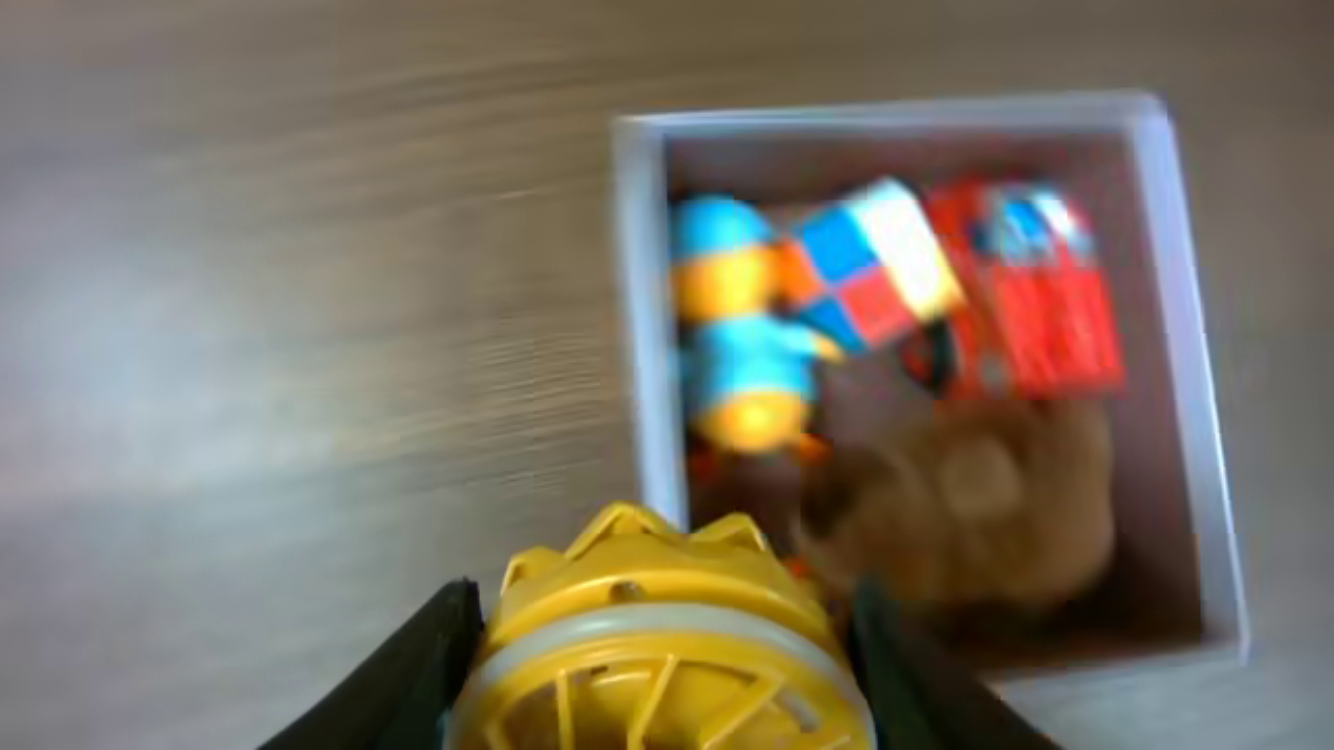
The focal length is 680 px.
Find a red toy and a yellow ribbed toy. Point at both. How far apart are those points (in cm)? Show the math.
Red toy: at (1026, 342), depth ~ 25.8 cm
Yellow ribbed toy: at (659, 646), depth ~ 7.5 cm
Gap across the image ~ 14.5 cm
Depth gap = 25.8 - 7.5 = 18.3 cm
Distance = sqrt(gap across the image**2 + depth gap**2) = sqrt(14.5**2 + 18.3**2) = 23.3 cm
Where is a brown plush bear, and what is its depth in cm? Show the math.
Location: (961, 509)
Edge pixels: (803, 505), (1109, 505)
Apparent size = 1109 - 803 = 306 px
Actual size ~ 11.8 cm
Distance = focal length * actual size / apparent size = 680 * 11.8 / 306 = 26.2 cm
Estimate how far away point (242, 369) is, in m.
0.276
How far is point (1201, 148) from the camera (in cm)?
34.6
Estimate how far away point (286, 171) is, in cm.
28.5
